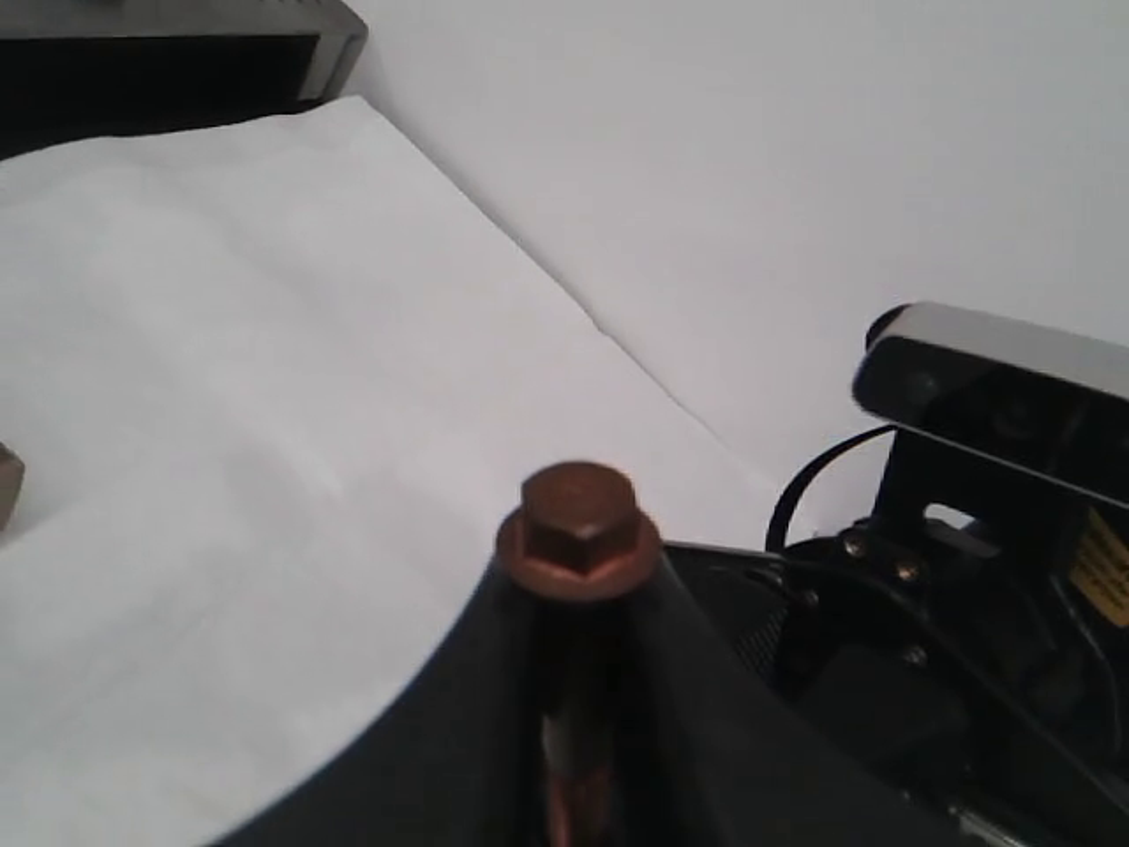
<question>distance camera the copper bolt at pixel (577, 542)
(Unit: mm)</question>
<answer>approximately 97 millimetres</answer>
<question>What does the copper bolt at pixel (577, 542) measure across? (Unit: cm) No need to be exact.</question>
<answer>approximately 2 centimetres</answer>
